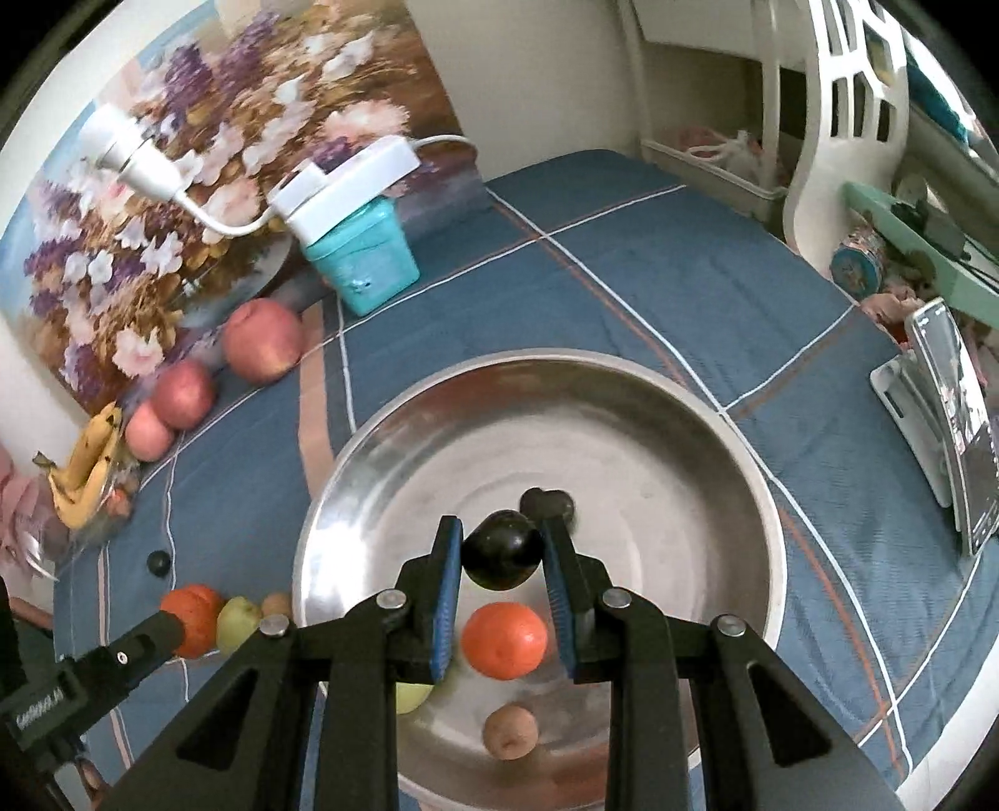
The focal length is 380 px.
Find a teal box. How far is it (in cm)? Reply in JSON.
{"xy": [364, 262], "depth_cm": 28.1}
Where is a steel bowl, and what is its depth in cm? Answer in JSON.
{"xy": [625, 425], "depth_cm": 19.3}
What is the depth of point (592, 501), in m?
0.189
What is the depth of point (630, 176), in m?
0.347
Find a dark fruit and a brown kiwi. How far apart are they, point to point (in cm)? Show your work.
Dark fruit: pixel (549, 504), depth: about 17.5 cm
Brown kiwi: pixel (511, 730), depth: about 12.4 cm
Gap across the image: about 9.3 cm
Depth gap = 17.5 - 12.4 = 5.1 cm
Total distance = sqrt(gap across the image^2 + depth gap^2) = sqrt(9.3^2 + 5.1^2) = 10.6 cm
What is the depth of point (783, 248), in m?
0.242
